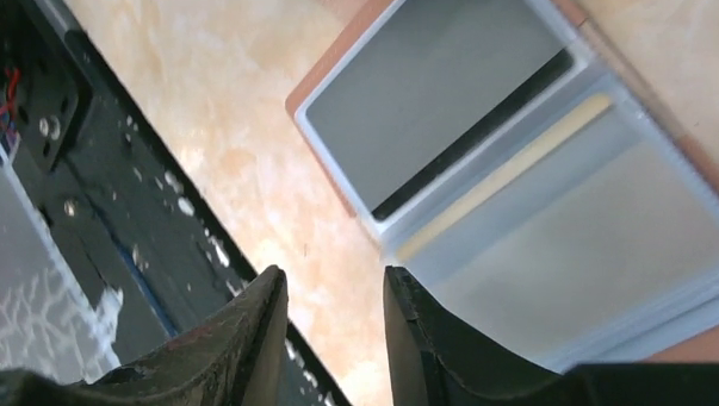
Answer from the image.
(1) Which object, the surface at (514, 363) or the surface at (221, 172), has more distance to the camera? Tell me briefly.
Solution: The surface at (221, 172).
(2) distance camera the surface at (531, 0)
Tell me briefly.
Solution: I'd estimate 15.5 cm.
(3) Depth order question: does the surface at (204, 279) come after the surface at (597, 117) going away from the camera?
Solution: Yep.
(4) How much more distant than the surface at (396, 314) is the surface at (414, 198)? Tell me briefly.
Solution: 5.8 cm farther.
(5) Quick check: how far is the surface at (514, 363) from the surface at (414, 198)? Tell me briefly.
Solution: Somewhere around 10.8 cm.
(6) how far between the surface at (204, 279) and the surface at (597, 117)
Tell me briefly.
Solution: It's about 19.6 cm.
